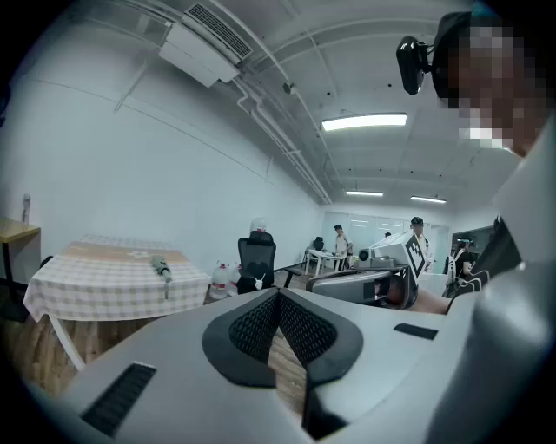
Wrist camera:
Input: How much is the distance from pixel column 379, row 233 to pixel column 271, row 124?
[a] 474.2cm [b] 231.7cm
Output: a
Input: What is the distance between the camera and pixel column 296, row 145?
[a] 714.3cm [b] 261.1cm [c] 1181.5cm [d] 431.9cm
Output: b
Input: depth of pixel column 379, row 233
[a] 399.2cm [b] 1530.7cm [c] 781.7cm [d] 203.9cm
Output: a
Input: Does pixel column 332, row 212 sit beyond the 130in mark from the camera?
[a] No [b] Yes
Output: b
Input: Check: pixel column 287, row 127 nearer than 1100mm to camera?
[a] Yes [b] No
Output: b
